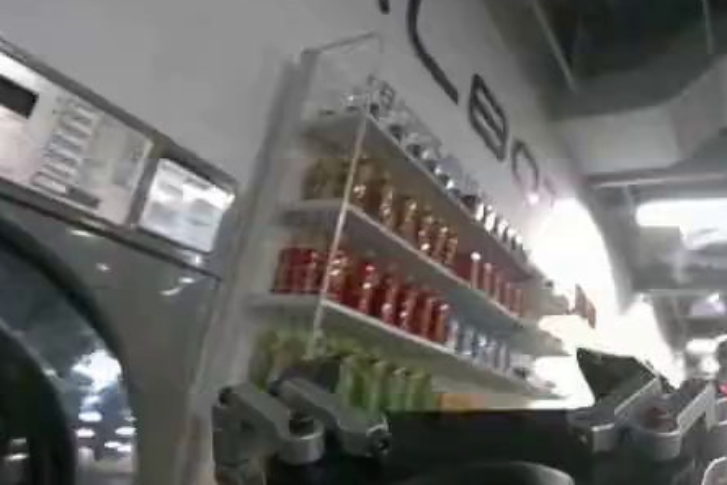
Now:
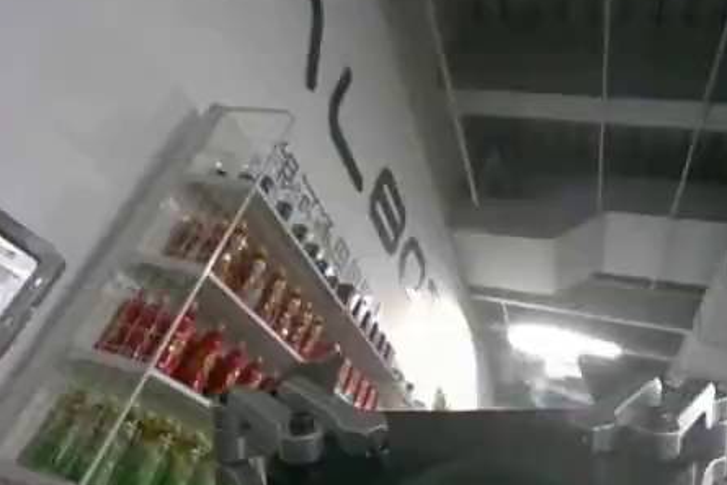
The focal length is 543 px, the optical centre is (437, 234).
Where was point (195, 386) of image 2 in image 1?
[362, 309]
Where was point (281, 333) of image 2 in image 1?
[423, 251]
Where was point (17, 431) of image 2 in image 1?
[234, 372]
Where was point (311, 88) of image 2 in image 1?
[385, 12]
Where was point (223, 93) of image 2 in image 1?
[308, 38]
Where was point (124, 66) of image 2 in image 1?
[219, 33]
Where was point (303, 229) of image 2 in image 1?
[417, 147]
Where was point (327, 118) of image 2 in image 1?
[408, 38]
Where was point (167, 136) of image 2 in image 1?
[273, 91]
